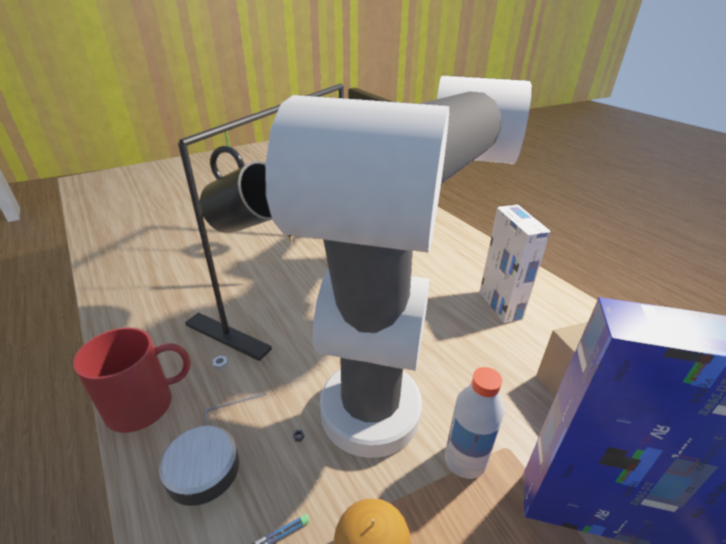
### i need the depth for the mug @ (229, 198)
Approximately 0.569 m.

### Figure out whether the box @ (513, 262) or the surface at (631, 254) is nearer the camera.
The box @ (513, 262).

### Tell me how far into the scene the bottle @ (475, 424) sits, measured from the camera.
Approximately 0.451 m.

### What depth would a depth sensor at the camera report for the can @ (199, 465)?
Approximately 0.483 m.

### How far do you reckon the surface at (67, 369) is from the bottle @ (475, 424)?
Approximately 1.512 m.

